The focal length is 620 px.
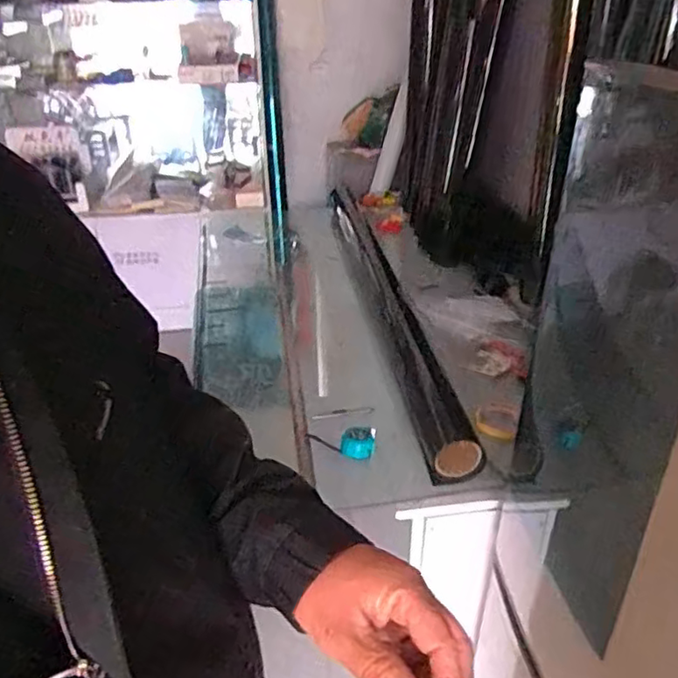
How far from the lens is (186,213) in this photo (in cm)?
274.8

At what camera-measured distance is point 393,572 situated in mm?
393

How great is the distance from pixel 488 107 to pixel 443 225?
0.437 meters

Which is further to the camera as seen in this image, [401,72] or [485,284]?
[401,72]

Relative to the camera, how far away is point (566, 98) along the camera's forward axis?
6.694 ft

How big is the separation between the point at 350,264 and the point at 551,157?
76.1cm

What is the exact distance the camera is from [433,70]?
8.104 feet

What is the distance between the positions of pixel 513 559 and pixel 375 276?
903mm

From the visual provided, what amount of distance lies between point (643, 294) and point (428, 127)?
105.6cm

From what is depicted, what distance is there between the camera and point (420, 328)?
4.875 ft

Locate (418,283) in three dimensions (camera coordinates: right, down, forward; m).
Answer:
(0.258, -0.179, 2.004)

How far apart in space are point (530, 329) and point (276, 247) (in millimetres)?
1132

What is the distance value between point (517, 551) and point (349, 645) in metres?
0.771

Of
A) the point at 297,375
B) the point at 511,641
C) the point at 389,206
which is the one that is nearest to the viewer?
the point at 511,641

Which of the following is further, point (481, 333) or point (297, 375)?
point (297, 375)

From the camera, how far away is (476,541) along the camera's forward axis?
42.95 inches

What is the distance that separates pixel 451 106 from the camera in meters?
2.379

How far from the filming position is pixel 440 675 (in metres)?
0.363

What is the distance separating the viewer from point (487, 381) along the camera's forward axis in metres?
1.433

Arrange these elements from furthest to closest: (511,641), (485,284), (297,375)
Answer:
1. (297,375)
2. (485,284)
3. (511,641)

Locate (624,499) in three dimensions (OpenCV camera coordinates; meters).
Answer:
(0.496, 0.279, 1.077)

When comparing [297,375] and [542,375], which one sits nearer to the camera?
[542,375]

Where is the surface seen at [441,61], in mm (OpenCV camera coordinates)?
(400, -1084, 2417)
